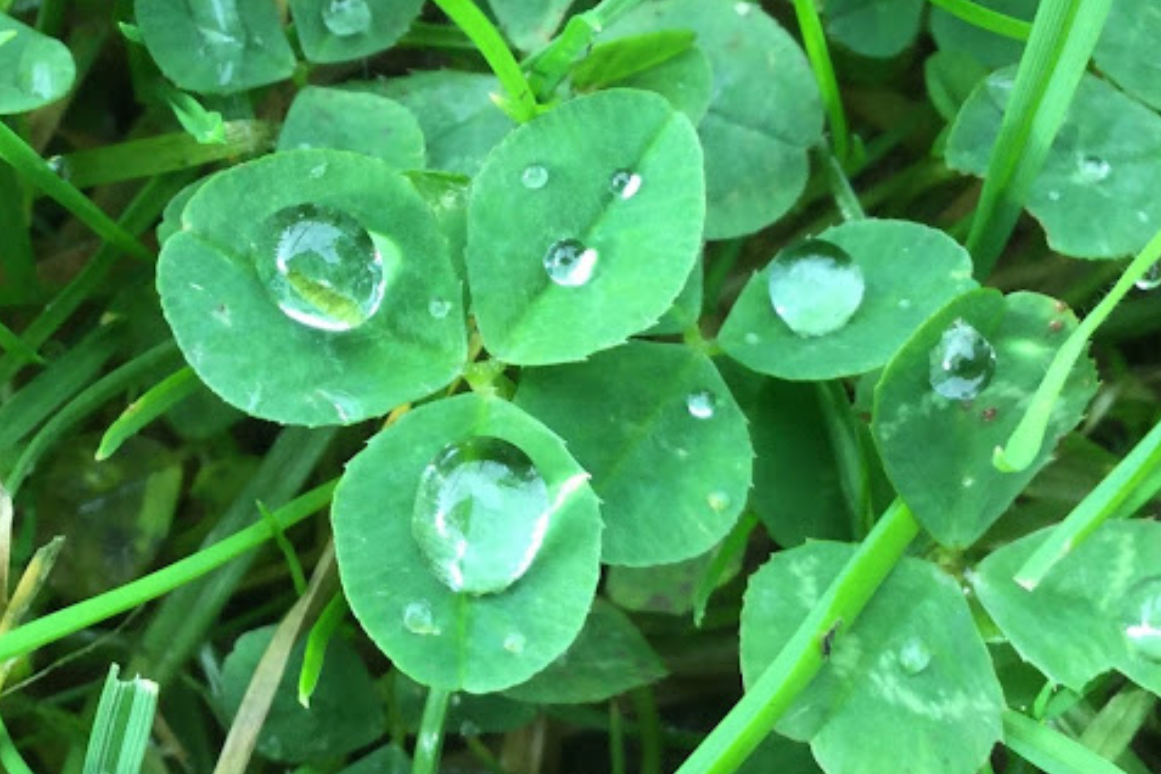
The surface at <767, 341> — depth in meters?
0.114 m
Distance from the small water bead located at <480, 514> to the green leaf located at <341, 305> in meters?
0.012 m
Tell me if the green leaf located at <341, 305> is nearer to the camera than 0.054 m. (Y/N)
N
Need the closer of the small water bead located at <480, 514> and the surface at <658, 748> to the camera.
the small water bead located at <480, 514>
